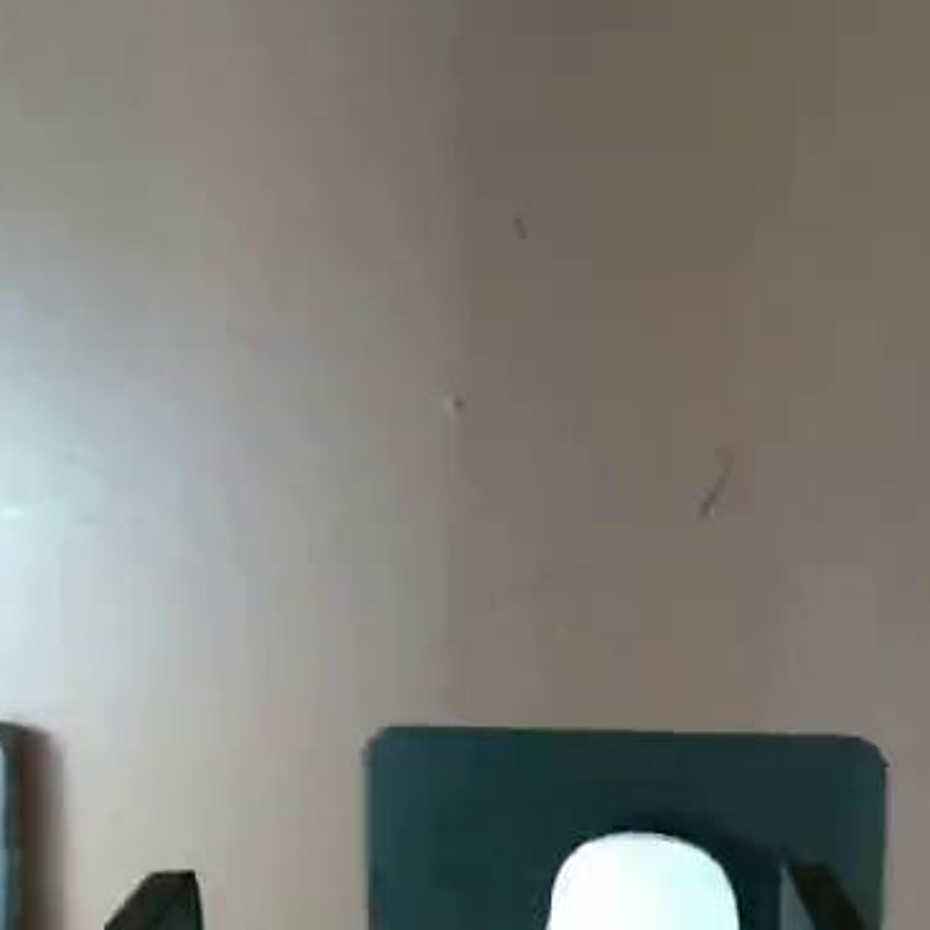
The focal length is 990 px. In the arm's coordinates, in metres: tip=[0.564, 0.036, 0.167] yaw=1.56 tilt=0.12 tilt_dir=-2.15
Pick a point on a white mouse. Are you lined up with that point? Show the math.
White mouse: pixel (644, 905)
Where the gripper would land: (580, 671)
Gap right in the image ≈ 0.021 m
Gap up in the image ≈ -0.062 m
Image right, in the arm's axes = (cos(yaw), sin(yaw)) = (cos(1.56), sin(1.56)) = (0.011, 1.000)
Image up, in the arm's axes = (-sin(yaw), cos(yaw)) = (-1.000, 0.011)
Move = gap right × image right + gap up × image up = 0.021 × (0.011, 1.000) + (-0.062) × (-1.000, 0.011) = (0.062, 0.020) m
Target = tip + move = (0.564, 0.036) + (0.062, 0.020) = (0.626, 0.056) m
Length of the move = √(0.062² + 0.020²) = 0.065 m
Lined up (within 0.02 m)? 0.065 ≥ 0.02, so no
